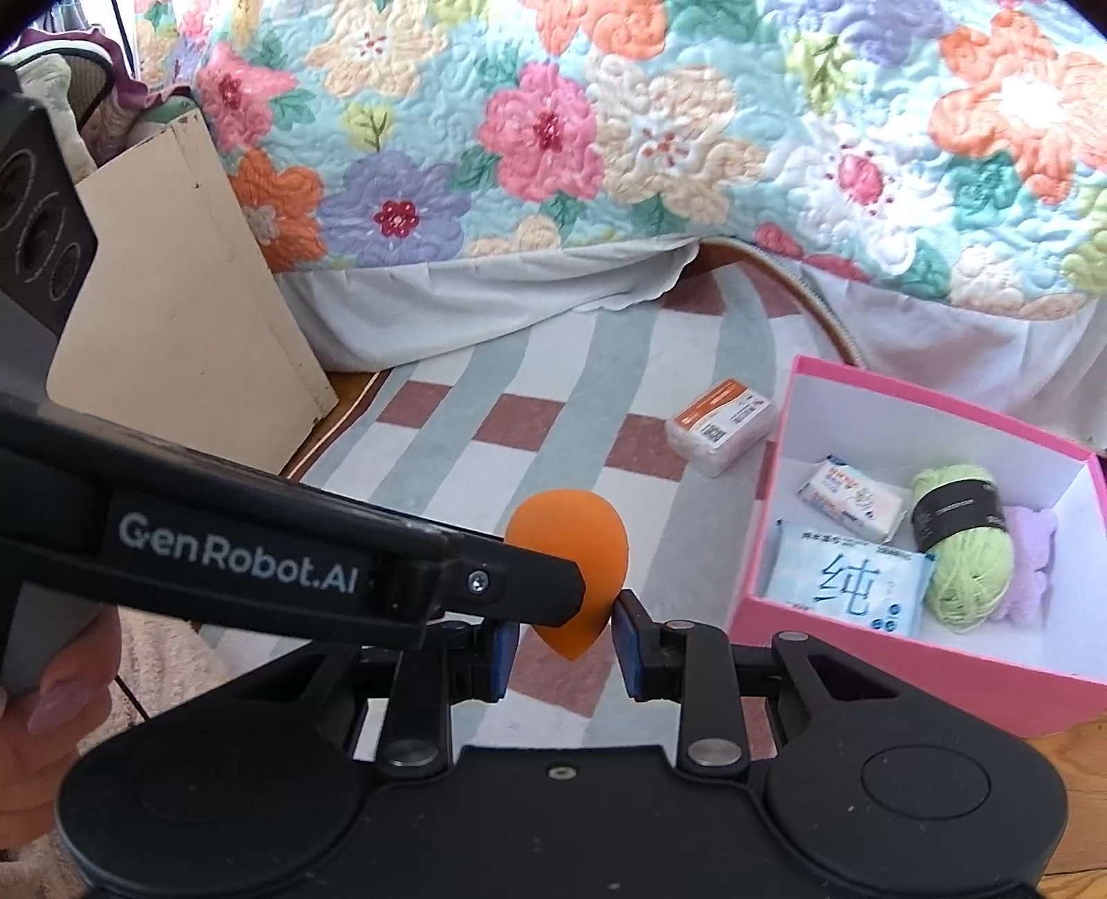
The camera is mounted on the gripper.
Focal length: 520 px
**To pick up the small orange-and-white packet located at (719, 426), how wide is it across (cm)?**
about 6.1 centimeters

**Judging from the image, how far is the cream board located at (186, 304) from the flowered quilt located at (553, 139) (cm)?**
about 38.2 centimeters

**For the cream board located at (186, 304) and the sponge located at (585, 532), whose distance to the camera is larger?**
the cream board

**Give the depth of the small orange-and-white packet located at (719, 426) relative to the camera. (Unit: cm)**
about 41.5 centimeters

